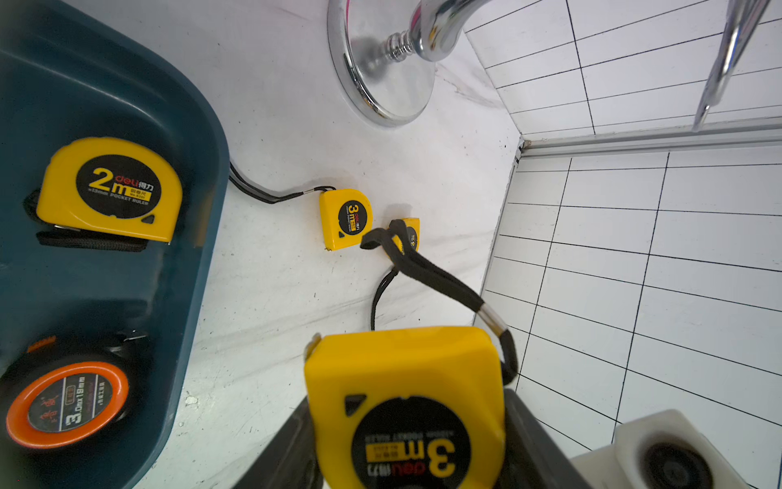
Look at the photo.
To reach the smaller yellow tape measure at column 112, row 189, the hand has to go left.
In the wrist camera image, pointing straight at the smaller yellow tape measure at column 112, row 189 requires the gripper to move up.
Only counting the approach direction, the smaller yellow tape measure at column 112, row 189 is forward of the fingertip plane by 0.096 m.
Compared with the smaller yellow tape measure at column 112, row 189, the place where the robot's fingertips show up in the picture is lower.
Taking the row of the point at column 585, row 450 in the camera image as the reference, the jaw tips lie above it.
